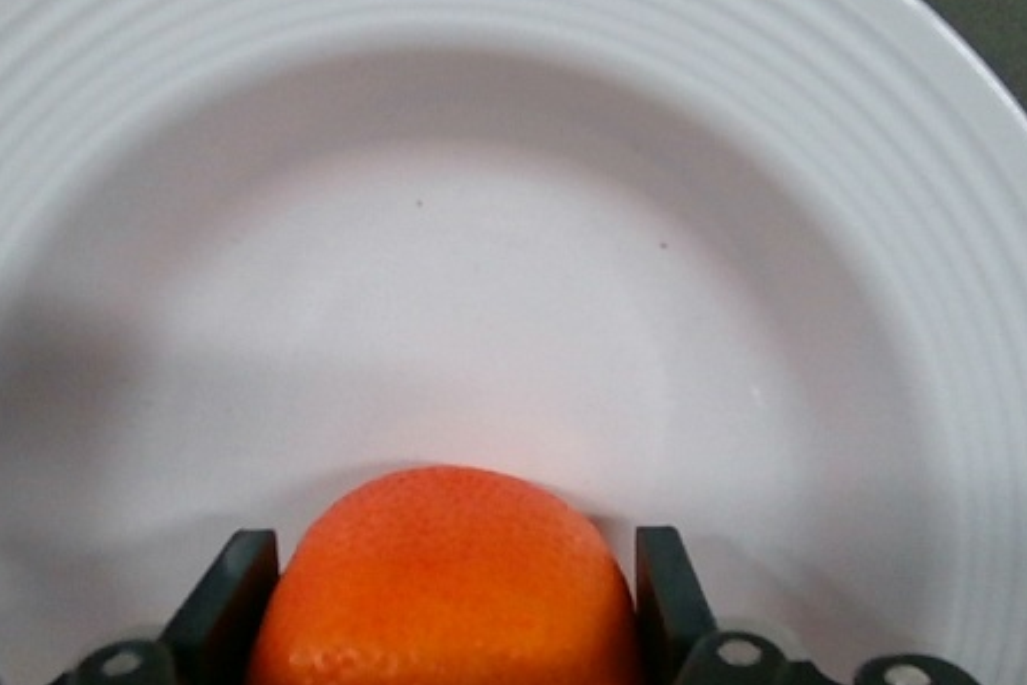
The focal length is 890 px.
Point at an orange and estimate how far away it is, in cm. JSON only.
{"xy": [449, 660], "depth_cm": 12.0}
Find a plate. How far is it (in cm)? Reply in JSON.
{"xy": [361, 150], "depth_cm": 15.2}
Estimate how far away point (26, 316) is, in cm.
14.7
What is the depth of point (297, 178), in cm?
15.2
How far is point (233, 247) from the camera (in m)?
0.154
